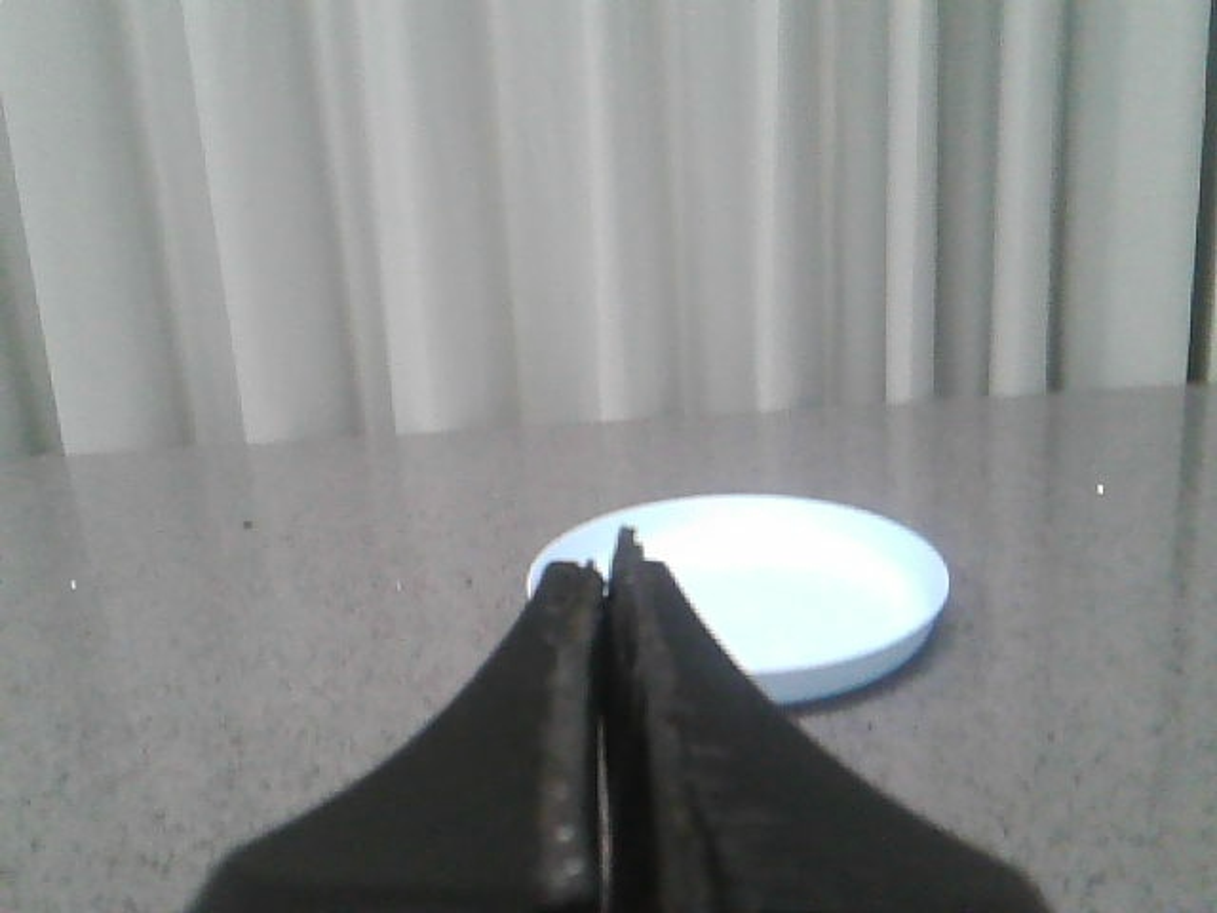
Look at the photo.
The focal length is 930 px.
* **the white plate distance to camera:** 43 centimeters
